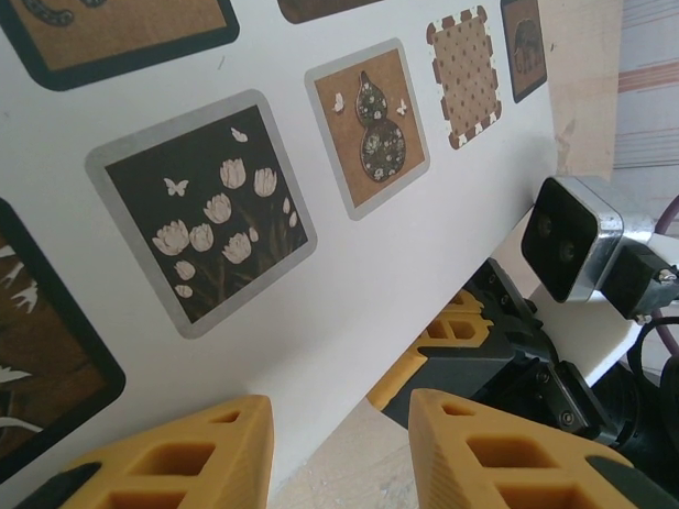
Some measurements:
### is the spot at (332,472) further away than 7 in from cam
yep

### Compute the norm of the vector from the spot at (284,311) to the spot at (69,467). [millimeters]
48 mm

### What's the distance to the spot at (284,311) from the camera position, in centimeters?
9.7 cm

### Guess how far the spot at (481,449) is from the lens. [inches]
2.8 in

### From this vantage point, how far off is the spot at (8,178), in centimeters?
6.0 cm

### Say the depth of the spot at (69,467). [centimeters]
6.4 cm

